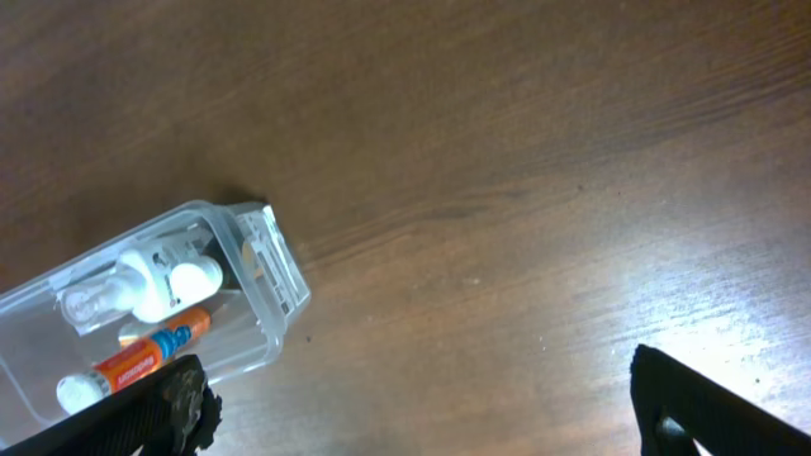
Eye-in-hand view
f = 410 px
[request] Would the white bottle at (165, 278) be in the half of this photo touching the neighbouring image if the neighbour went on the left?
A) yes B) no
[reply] A
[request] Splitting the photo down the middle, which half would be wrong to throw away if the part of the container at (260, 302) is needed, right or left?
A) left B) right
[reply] A
